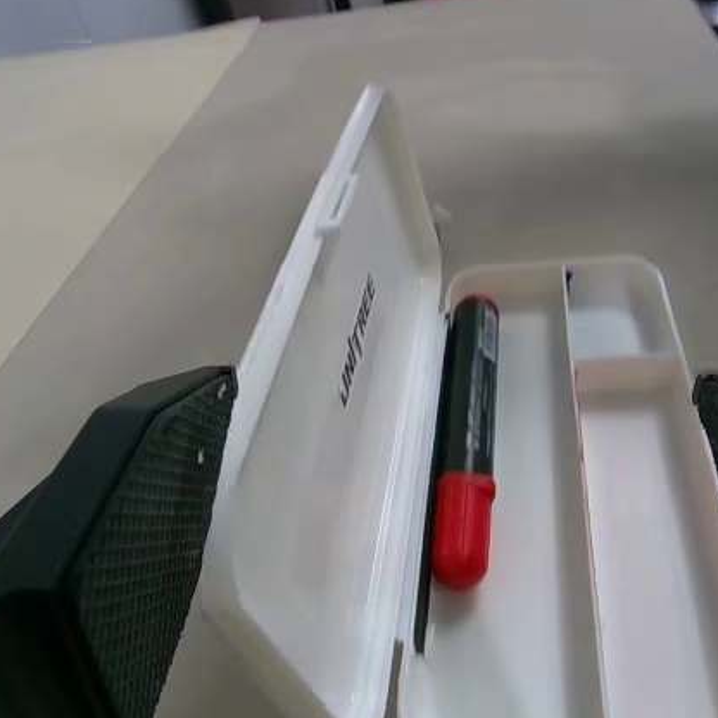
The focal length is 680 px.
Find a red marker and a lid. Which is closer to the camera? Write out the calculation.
Red marker: at (466, 485), depth ≈ 19.6 cm
Lid: at (325, 458), depth ≈ 15.8 cm
Comparison: 15.8 < 19.6
Closer to the camera: lid
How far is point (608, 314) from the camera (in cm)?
26.1
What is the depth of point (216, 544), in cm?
9.3
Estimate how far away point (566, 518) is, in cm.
19.9
